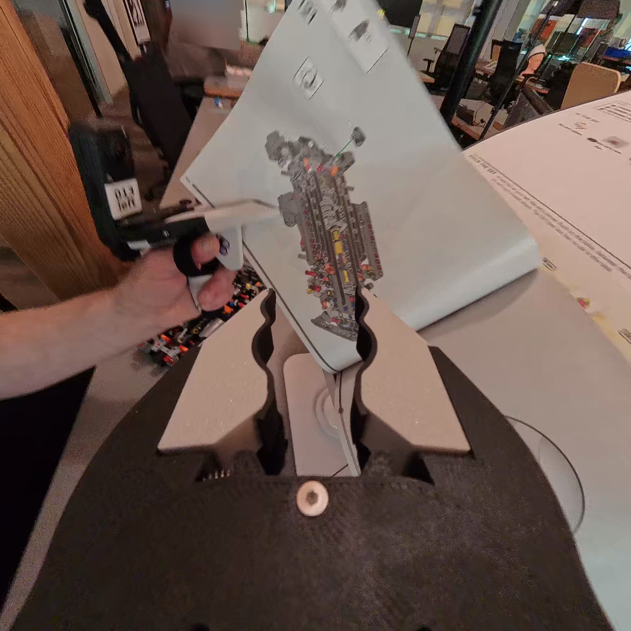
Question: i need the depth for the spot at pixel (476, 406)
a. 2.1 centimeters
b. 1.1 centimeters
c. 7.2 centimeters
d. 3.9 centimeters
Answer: c

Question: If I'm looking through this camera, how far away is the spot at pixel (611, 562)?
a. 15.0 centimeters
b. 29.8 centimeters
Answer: a

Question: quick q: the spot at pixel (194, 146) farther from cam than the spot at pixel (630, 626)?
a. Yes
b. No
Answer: a

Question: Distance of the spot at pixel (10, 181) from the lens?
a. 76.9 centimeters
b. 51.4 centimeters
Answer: b

